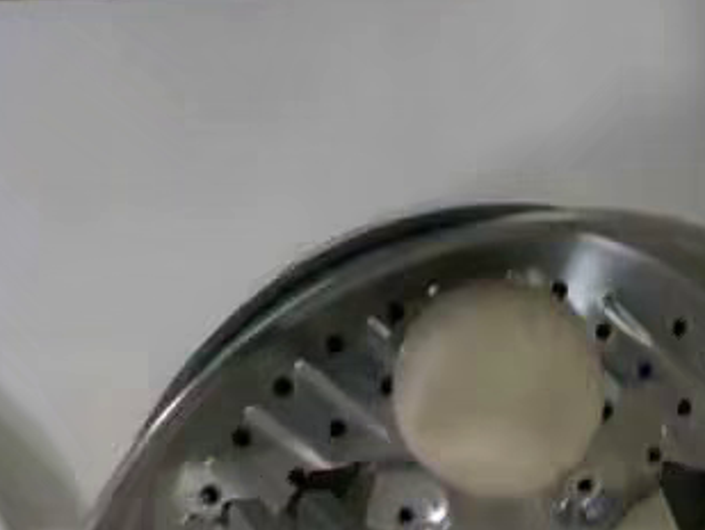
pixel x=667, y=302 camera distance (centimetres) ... 28.3
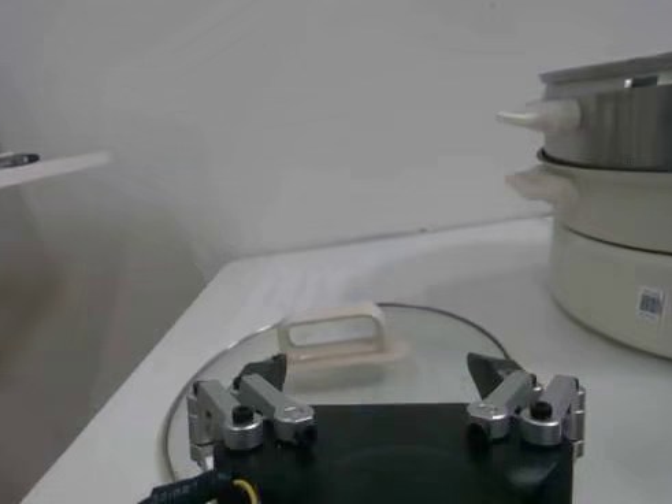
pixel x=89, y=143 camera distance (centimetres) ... 75.4
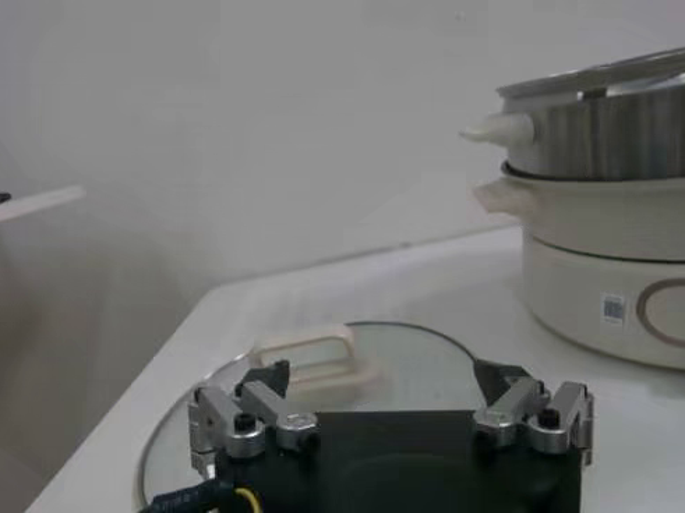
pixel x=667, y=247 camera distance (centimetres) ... 29.4
